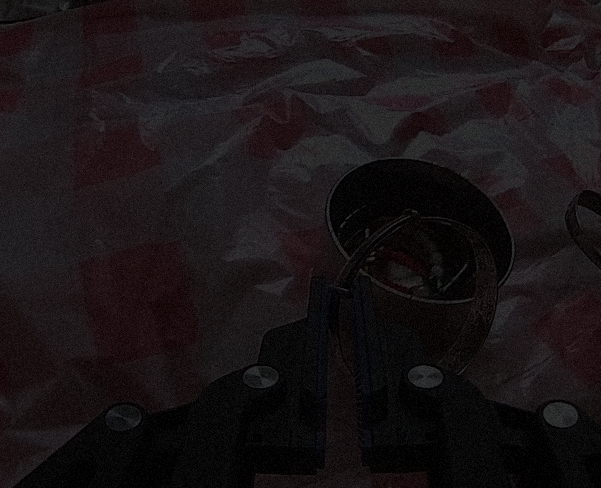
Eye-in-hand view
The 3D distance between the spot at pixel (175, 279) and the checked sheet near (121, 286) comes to 2.8 centimetres.
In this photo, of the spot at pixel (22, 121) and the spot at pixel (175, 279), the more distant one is the spot at pixel (22, 121).
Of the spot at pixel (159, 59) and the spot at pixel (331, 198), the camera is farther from the spot at pixel (159, 59).
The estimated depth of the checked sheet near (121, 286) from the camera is 20.4 centimetres.
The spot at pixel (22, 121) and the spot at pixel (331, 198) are 23.7 centimetres apart.
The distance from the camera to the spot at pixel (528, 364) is 20.6 centimetres.
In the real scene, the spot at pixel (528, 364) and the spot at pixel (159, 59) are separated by 33.9 centimetres, point to point.
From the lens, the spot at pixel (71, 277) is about 19.9 centimetres away.
